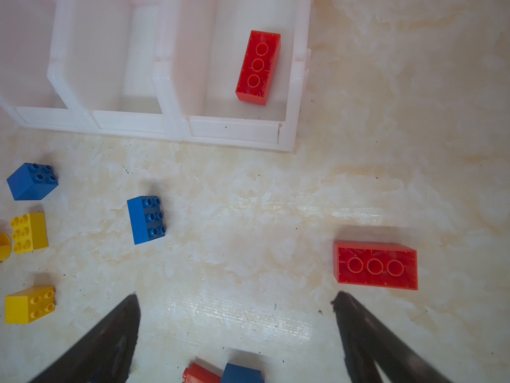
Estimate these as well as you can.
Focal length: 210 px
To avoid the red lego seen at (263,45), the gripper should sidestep left.
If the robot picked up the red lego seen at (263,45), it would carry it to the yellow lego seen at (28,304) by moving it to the left in the frame.
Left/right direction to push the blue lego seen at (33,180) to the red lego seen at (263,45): right.
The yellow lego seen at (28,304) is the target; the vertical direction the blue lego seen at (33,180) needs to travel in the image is down.
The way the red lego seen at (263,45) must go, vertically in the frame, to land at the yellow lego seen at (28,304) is down.
